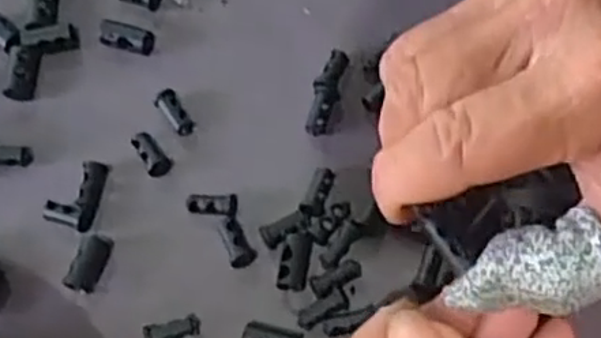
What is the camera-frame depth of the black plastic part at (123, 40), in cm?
30.0
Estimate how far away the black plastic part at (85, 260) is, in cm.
27.4
